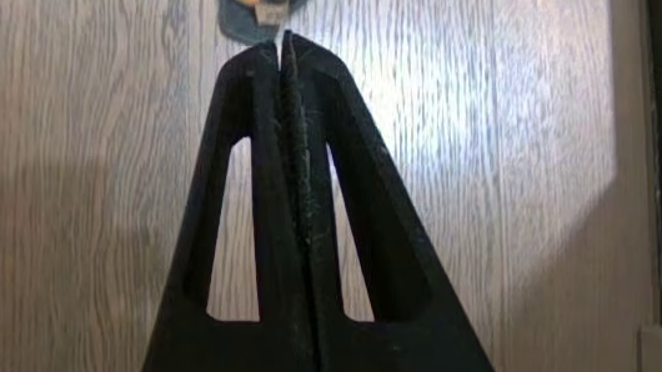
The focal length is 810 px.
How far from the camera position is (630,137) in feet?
2.290

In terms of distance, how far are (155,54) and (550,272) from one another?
1.221 ft

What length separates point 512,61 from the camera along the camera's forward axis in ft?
2.229

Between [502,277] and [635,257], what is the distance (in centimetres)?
11.2

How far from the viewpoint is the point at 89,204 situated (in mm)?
633

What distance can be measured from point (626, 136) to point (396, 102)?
19.4cm

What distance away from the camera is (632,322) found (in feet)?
2.318

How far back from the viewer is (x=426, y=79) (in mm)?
669

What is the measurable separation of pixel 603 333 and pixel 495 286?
9.8 centimetres

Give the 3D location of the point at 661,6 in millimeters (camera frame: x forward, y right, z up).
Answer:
(669, 261, 146)

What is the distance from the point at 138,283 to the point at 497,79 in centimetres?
34.2

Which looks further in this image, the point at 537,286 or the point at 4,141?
the point at 537,286

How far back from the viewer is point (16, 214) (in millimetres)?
625

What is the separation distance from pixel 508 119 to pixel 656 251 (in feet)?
0.537

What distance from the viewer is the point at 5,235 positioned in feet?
2.049

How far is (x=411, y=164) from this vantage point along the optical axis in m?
0.671

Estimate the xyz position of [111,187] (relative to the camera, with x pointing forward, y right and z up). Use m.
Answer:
(0.635, -0.184, -0.002)

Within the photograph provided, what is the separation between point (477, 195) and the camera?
2.234 feet

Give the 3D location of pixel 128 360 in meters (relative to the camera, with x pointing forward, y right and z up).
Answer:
(0.643, -0.169, -0.141)
